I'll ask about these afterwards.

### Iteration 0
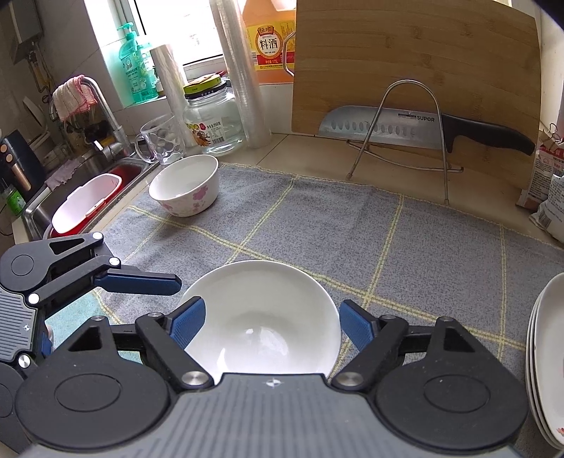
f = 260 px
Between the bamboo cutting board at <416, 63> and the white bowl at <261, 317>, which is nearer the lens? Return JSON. {"answer": "white bowl"}
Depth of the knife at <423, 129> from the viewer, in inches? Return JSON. {"answer_in": 10.1}

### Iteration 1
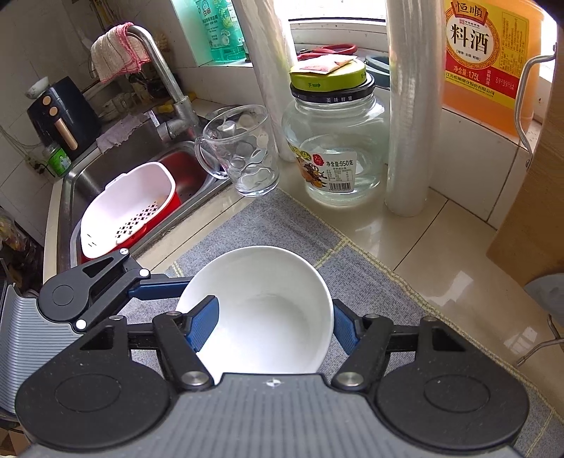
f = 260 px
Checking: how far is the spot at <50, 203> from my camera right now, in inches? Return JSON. {"answer_in": 21.9}
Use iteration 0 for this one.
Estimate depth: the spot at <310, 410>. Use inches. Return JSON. {"answer_in": 1.8}
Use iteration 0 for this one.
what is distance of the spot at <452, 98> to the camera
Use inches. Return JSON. {"answer_in": 8.8}

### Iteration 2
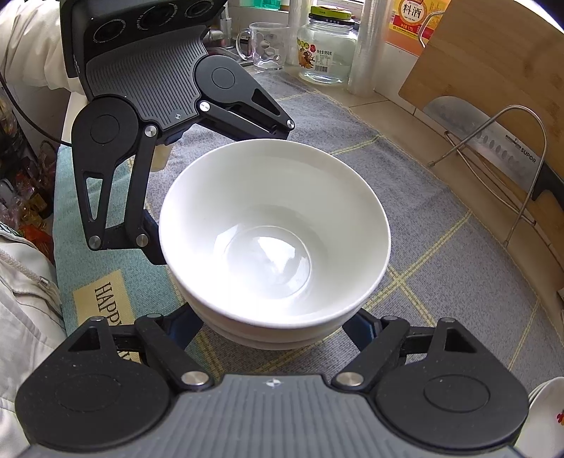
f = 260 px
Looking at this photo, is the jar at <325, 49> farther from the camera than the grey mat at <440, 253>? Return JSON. {"answer": true}
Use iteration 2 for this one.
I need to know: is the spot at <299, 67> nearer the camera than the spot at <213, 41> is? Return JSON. {"answer": true}
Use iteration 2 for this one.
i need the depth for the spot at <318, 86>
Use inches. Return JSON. {"answer_in": 15.7}
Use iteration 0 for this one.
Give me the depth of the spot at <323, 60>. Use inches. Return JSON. {"answer_in": 11.5}
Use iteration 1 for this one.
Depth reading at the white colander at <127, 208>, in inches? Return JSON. {"answer_in": 18.2}
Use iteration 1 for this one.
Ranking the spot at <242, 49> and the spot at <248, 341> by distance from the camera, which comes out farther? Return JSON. {"answer": "spot at <242, 49>"}
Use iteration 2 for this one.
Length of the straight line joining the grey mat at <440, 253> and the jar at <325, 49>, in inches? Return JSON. {"answer_in": 14.2}
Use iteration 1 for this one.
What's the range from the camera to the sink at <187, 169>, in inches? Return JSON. {"answer_in": 16.8}
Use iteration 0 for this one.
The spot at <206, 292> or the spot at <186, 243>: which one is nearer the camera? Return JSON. {"answer": "spot at <206, 292>"}
